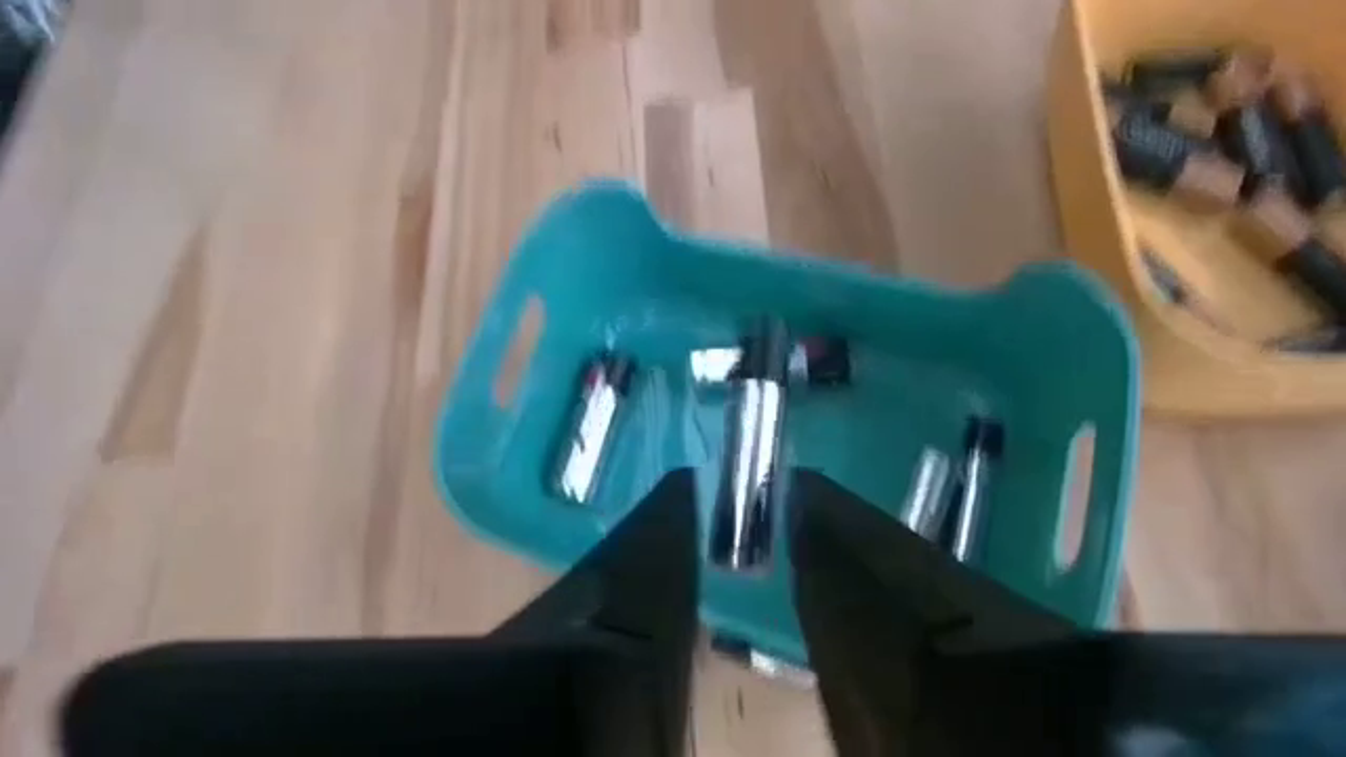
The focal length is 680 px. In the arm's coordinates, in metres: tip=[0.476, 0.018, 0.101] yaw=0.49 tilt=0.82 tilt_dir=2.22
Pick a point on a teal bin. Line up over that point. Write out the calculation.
Teal bin: pixel (631, 276)
Going straight down, the gripper lands at: (778, 592)
Offset right in the picture ≈ -0.040 m
Offset up in the picture ≈ 0.095 m
Picture right, in the arm's axes = (cos(yaw), sin(yaw)) = (cos(0.49), sin(0.49)) = (0.882, 0.471)
Picture up, in the arm's axes = (-sin(yaw), cos(yaw)) = (-0.471, 0.882)
Move = offset right × picture right + offset up × picture up = -0.040 × (0.882, 0.471) + 0.095 × (-0.471, 0.882) = (-0.080, 0.065) m
Target = tip + move = (0.476, 0.018) + (-0.080, 0.065) = (0.396, 0.083) m
Length of the move = √((-0.080)² + 0.065²) = 0.103 m
Lined up already (within 0.02 m)? 0.103 ≥ 0.02, so no
